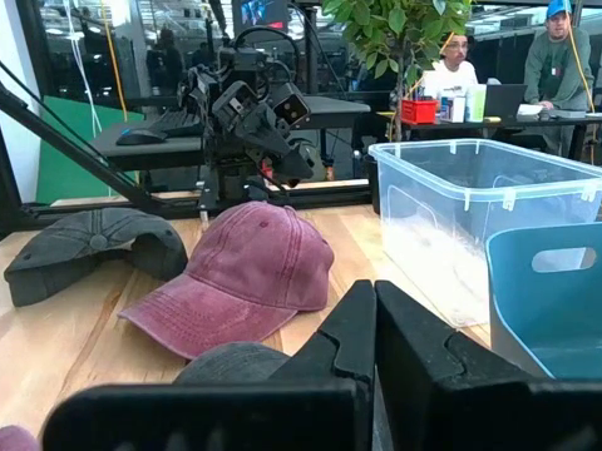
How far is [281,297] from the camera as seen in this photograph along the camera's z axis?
0.422 meters

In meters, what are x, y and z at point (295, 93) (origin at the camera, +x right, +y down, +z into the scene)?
(-0.007, -0.195, 0.601)

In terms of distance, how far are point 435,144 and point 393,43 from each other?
18.2cm

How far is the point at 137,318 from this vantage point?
37.5 centimetres

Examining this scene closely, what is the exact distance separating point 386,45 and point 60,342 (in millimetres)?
576

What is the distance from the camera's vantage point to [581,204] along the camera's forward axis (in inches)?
13.91

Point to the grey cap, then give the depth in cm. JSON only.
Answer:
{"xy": [233, 365], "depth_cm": 29.8}

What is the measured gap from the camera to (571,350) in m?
0.344

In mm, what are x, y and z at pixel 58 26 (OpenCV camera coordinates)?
(-1954, -1609, 3446)

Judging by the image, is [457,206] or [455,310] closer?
[457,206]

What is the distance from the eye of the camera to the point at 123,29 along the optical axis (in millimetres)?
3512

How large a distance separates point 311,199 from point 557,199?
0.492 m

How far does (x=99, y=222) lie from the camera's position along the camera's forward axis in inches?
18.48

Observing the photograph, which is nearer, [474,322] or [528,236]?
[528,236]

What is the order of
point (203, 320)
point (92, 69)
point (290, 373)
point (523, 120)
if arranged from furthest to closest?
point (92, 69) → point (523, 120) → point (203, 320) → point (290, 373)

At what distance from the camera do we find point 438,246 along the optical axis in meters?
0.391

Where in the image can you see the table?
(577, 117)

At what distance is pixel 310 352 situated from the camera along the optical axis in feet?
0.217

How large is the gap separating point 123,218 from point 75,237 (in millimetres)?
50
